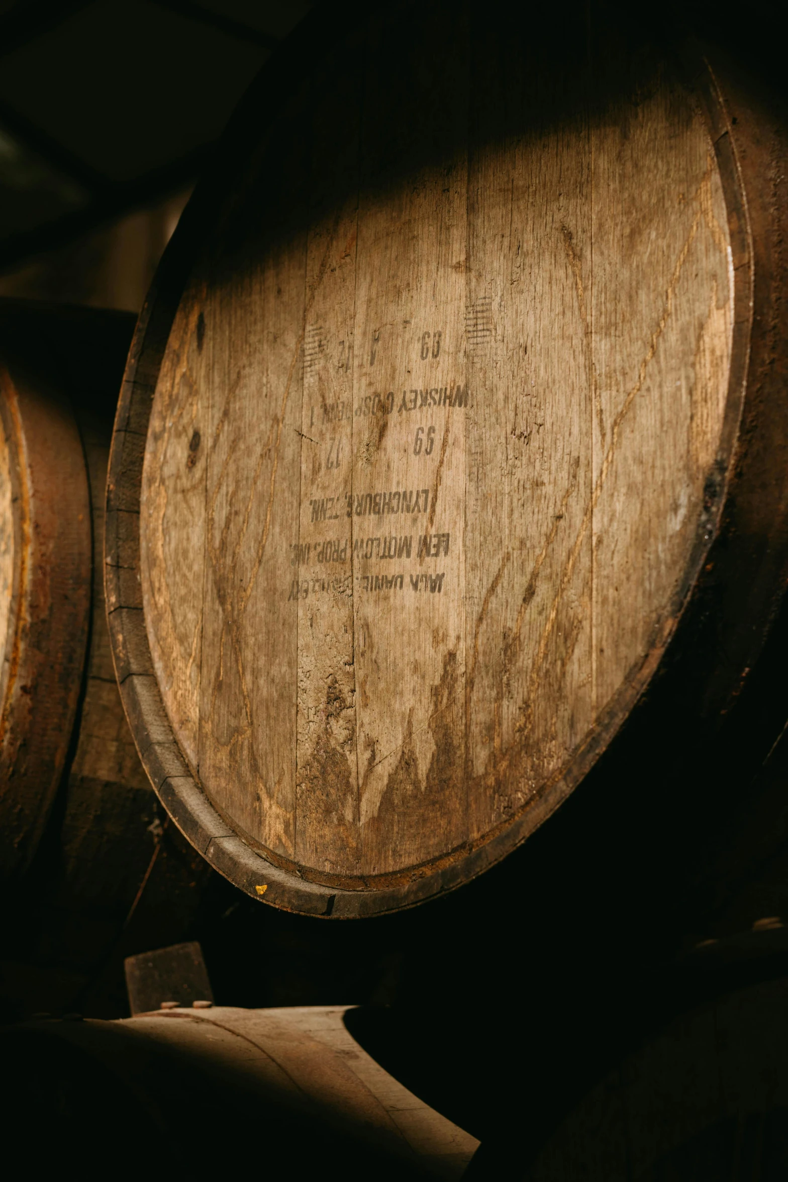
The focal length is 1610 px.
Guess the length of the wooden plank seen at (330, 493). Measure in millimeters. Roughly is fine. 480 millimeters
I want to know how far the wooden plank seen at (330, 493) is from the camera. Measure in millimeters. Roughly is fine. 961 millimeters
